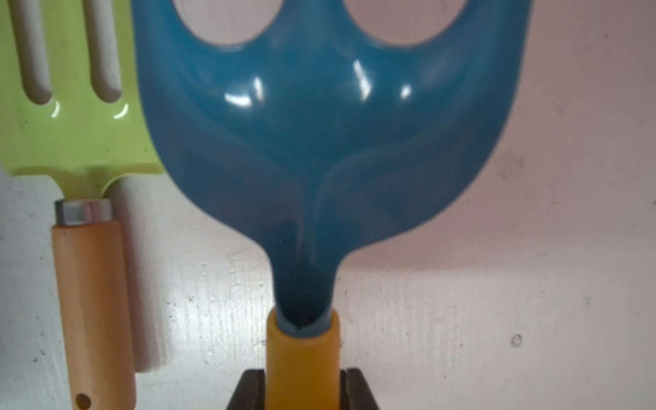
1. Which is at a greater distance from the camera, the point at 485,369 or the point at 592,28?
The point at 485,369.
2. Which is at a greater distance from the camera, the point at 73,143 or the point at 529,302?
The point at 529,302.
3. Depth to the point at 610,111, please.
Roughly 12.1 cm.
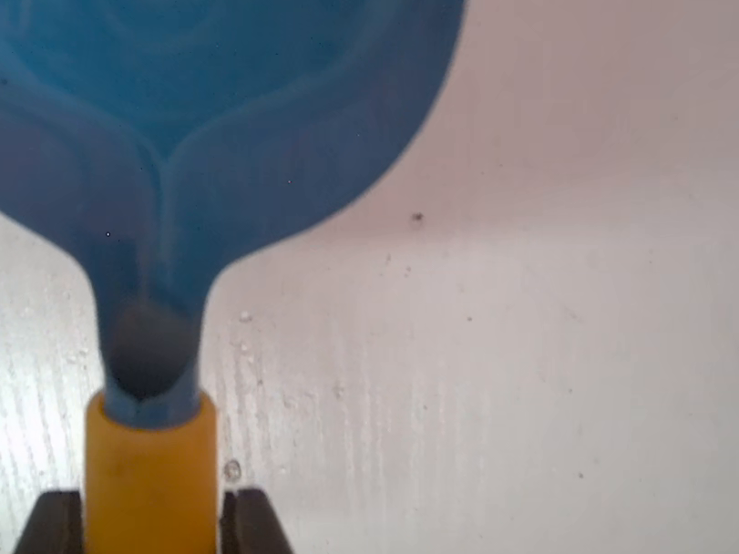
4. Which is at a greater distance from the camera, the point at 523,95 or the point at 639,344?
The point at 639,344.
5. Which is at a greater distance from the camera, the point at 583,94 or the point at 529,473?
The point at 529,473.
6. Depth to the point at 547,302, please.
Roughly 16.7 cm.
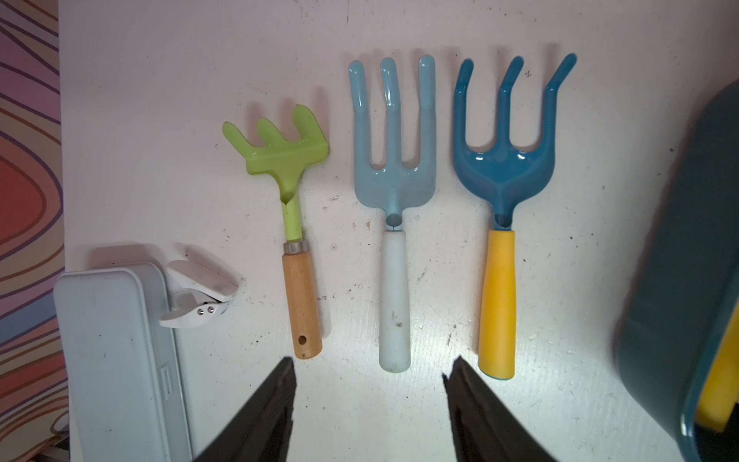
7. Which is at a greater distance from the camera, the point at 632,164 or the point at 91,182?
The point at 91,182.
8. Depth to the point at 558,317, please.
Roughly 20.0 cm.
